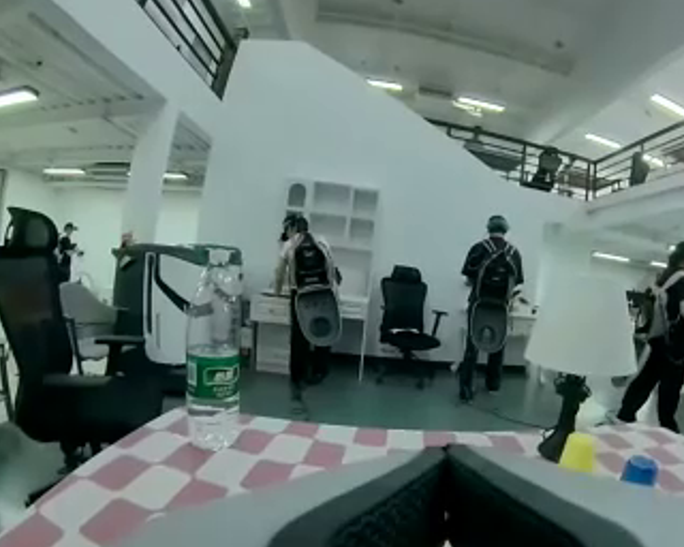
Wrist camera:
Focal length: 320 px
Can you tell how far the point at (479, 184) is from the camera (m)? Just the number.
3.451
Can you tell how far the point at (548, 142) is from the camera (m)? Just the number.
6.505
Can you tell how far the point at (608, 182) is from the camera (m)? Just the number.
4.656
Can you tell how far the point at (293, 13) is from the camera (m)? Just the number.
4.889
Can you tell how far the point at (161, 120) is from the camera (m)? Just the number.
2.830
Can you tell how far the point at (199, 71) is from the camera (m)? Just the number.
3.689
